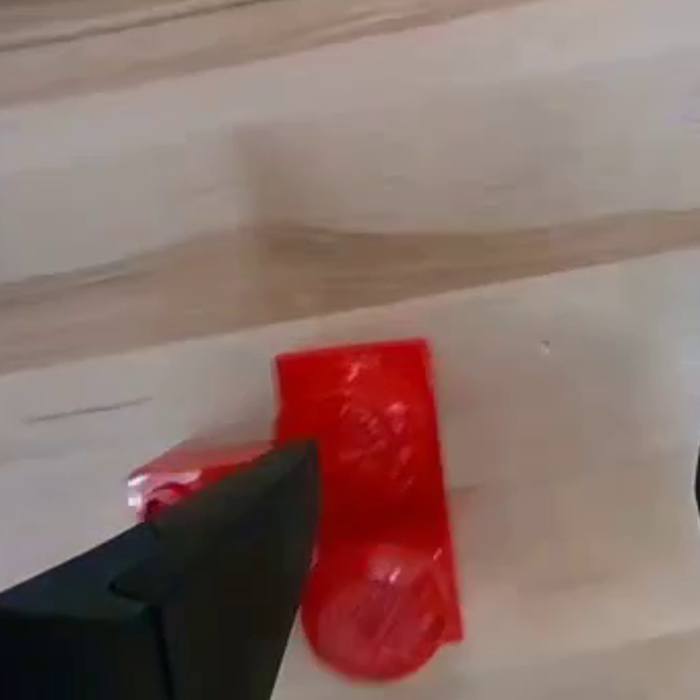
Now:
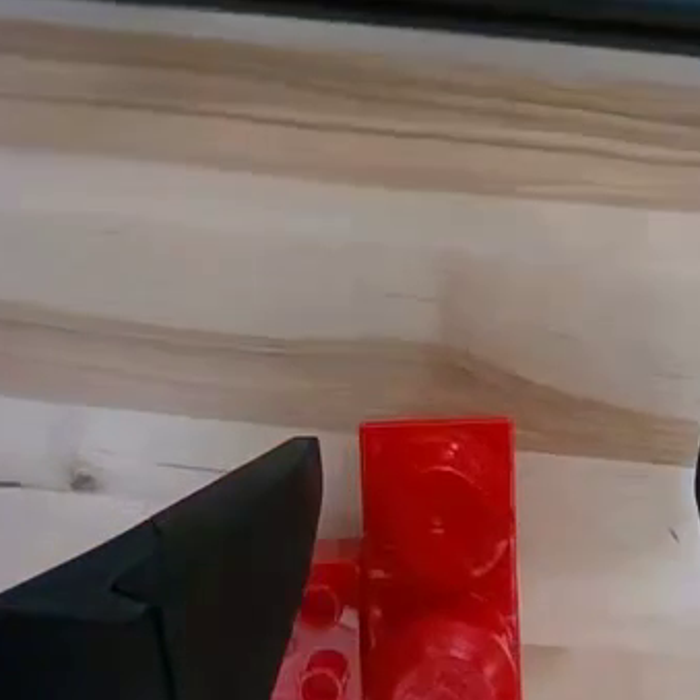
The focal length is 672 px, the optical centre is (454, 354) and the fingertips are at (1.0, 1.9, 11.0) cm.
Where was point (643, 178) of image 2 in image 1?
out of view
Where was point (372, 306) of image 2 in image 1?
[187, 204]
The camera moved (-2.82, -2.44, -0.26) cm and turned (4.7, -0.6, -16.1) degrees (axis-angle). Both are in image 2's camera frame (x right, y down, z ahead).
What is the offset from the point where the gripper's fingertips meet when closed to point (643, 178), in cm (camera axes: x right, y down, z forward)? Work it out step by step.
Match in image 1: out of view, so can't triangulate
Estimated depth ≈ 15.2 cm
Right of the camera = (x − centre x) × depth / focal length = (643 − 454) × 15.2 / 672 = 4.3 cm
Down from the camera = (y − centre y) × depth / focal length = (178 − 354) × 15.2 / 672 = -4.0 cm
Offset = (right, down, depth) − fingertips = (4.3, -4.0, 15.2) − (1.0, 1.9, 11.0) = (3.3, -5.9, 4.2) cm
Between the fingers? no
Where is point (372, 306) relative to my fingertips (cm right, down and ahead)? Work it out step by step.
Match in image 1: (187, 204)
Lens distortion: small
With the camera's turn undone = (187, 204) rotated by (-4.7, 0.6, 16.1) degrees = (243, 195)
Shift in x = 243 − 372 = -129 px
Pixels from centre = 243 − 454 = -211 px
Depth = (focal length × move right − pixels from centre × move ahead) / shift = (672 × (-2.82) − (-211) × (-0.26)) / (-129) = (-1895.04 − 54.86) / (-129) = -1949.9 / (-129) = 15.1 cm
Right of the camera = (x − centre x) × depth / focal length = (372 − 454) × 15.1 / 672 = -1.8 cm
Down from the camera = (y − centre y) × depth / focal length = (306 − 354) × 15.1 / 672 = -1.1 cm
Offset = (right, down, depth) − fingertips = (-1.8, -1.1, 15.1) − (1.0, 1.9, 11.0) = (-2.8, -3.0, 4.1) cm
Between the fingers? no
